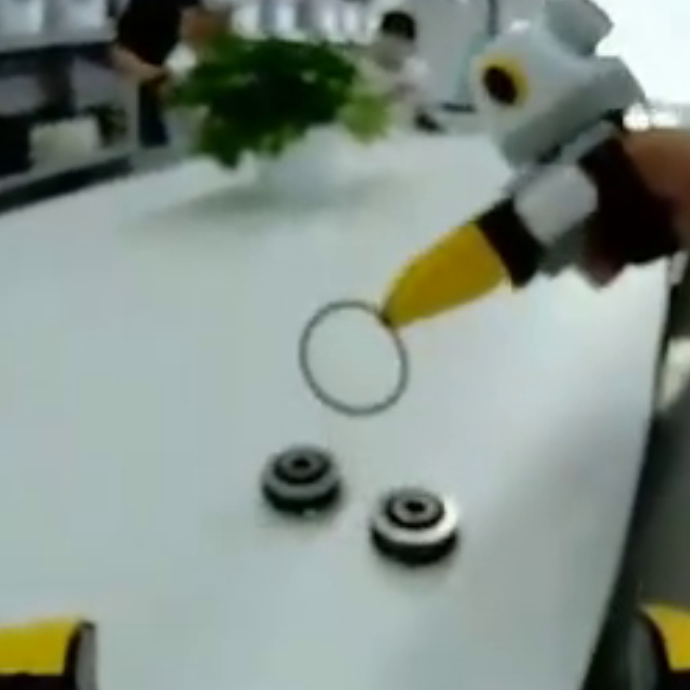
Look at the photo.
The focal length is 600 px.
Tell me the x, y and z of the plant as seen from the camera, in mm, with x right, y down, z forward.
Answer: -139, -387, 837
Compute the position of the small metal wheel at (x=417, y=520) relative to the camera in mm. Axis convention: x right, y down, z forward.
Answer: 30, 81, 271
